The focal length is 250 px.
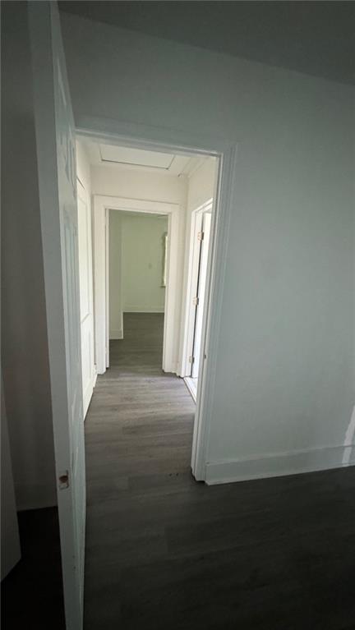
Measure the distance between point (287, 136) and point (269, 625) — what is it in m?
2.26

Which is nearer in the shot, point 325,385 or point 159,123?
point 159,123

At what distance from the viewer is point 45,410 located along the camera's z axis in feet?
4.43

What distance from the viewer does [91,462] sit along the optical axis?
5.80ft

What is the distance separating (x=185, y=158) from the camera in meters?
2.26

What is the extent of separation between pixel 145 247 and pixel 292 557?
233 inches

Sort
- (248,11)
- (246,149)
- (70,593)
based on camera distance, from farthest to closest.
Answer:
(246,149)
(248,11)
(70,593)

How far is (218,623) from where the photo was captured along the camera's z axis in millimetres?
1004

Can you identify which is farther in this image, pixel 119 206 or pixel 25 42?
pixel 119 206

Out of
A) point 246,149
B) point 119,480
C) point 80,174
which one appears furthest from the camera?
point 80,174

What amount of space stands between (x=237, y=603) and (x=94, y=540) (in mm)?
728

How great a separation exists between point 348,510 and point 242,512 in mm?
698

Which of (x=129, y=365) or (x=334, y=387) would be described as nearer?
(x=334, y=387)

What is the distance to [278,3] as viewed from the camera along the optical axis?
929mm

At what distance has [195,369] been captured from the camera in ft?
10.5

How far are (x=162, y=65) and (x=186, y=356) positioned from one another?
2617 millimetres

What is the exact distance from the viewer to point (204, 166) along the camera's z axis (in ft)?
7.54

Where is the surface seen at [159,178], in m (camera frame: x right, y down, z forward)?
(-0.20, -1.54, 2.77)

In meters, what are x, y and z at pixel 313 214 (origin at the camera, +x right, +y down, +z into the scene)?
(0.79, -0.58, 1.42)

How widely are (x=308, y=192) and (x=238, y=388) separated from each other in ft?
4.02

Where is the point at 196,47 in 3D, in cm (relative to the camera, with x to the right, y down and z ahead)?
(9, -124, 114)

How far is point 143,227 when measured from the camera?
19.8ft

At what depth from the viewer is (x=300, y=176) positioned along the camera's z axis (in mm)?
1365
